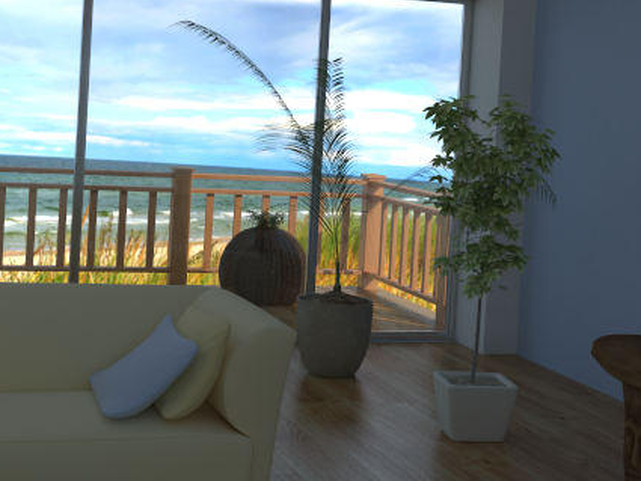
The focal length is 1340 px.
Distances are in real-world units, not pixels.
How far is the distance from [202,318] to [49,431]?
1.94ft

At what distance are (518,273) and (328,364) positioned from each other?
1.43 meters

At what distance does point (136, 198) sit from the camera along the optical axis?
7056 mm

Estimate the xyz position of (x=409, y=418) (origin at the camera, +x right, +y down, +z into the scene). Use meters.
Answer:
(0.38, 0.76, 5.81)

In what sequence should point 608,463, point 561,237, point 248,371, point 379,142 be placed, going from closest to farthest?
point 248,371 → point 608,463 → point 561,237 → point 379,142

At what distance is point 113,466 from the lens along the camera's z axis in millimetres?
3946

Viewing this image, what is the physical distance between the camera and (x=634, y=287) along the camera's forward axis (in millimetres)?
6272

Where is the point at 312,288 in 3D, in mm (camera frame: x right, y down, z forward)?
(-41, 262, 7393)

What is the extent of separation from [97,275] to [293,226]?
1088 millimetres

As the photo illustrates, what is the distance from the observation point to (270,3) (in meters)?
7.15

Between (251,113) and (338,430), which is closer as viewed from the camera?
(338,430)

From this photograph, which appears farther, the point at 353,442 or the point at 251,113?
the point at 251,113

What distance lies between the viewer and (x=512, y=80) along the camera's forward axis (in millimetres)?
7236

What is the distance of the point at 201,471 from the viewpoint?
403 cm

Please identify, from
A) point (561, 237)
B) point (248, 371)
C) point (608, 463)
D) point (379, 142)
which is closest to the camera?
point (248, 371)

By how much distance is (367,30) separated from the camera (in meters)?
7.39

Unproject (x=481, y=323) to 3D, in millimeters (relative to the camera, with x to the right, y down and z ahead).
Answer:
(887, 452, 7390)

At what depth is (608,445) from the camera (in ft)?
18.1

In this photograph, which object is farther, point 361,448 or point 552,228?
point 552,228

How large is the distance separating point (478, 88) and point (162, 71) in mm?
1781

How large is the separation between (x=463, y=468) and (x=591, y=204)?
2.05m

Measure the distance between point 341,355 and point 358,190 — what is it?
1310 mm

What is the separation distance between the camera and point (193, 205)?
7.15 metres
